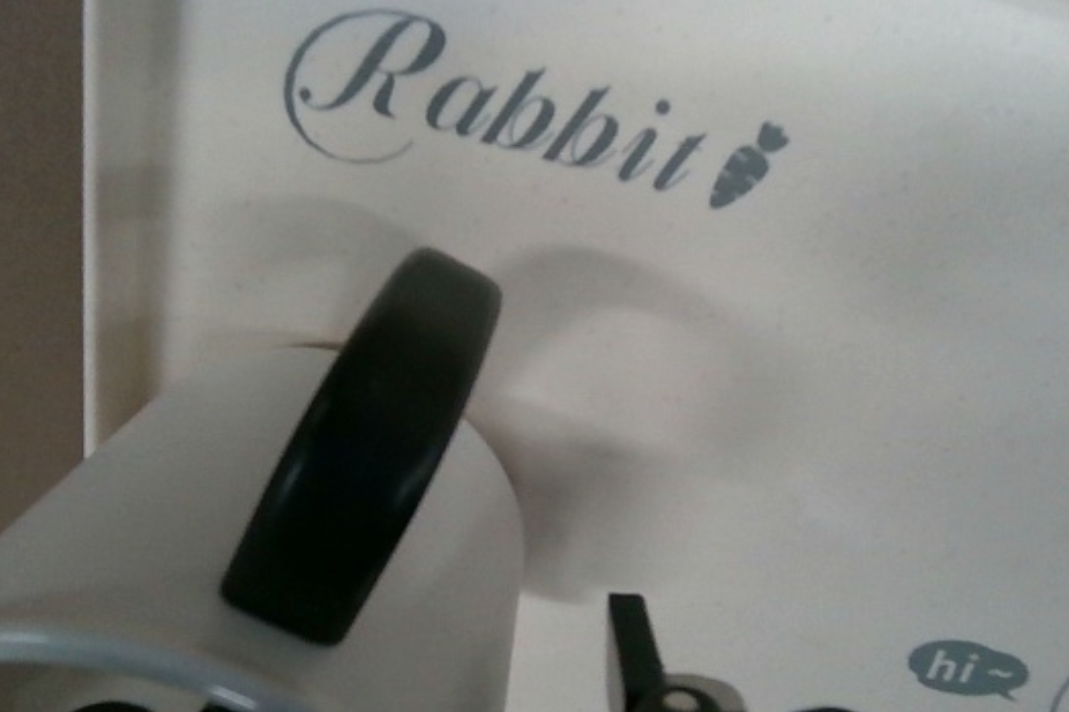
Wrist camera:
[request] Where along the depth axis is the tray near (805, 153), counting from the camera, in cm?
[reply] 13.4
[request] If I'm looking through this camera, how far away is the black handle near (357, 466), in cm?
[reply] 8.5
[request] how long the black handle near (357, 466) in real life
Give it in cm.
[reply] 5.1
